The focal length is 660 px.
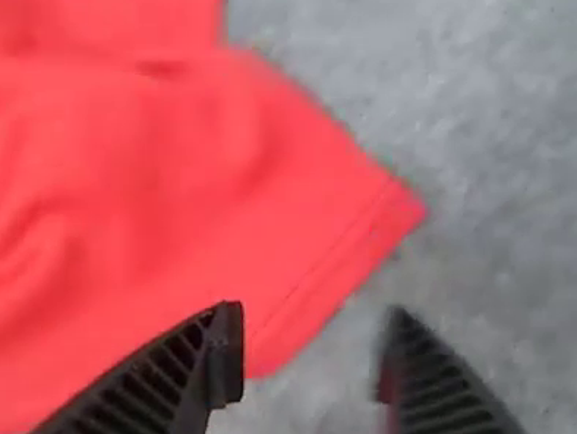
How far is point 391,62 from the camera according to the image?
0.828 feet

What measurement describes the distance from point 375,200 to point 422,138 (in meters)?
0.030

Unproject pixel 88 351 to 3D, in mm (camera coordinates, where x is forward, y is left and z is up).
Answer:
(239, 72, -48)

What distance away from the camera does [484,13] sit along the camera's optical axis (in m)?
0.258

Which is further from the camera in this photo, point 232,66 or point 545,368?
point 545,368

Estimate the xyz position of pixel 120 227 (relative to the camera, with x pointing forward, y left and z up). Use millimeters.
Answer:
(238, 60, -4)

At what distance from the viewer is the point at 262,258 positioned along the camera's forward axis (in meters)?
0.249

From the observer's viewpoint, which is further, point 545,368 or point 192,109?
point 545,368

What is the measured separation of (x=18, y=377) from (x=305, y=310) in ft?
0.348

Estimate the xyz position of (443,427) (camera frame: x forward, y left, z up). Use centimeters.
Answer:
(9.5, -2.2, -3.0)

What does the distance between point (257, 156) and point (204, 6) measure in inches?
2.23

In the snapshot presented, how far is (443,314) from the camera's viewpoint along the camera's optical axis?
26.5 centimetres

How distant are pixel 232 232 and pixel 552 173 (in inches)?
5.22

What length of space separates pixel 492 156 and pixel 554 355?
8.7 centimetres

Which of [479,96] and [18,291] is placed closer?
[18,291]

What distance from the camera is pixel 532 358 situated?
0.897 feet

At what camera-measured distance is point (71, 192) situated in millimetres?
234

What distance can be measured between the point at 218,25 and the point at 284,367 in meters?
0.130

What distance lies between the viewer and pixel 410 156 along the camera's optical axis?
25.7cm

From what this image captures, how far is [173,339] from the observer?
118 mm

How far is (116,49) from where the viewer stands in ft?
0.765
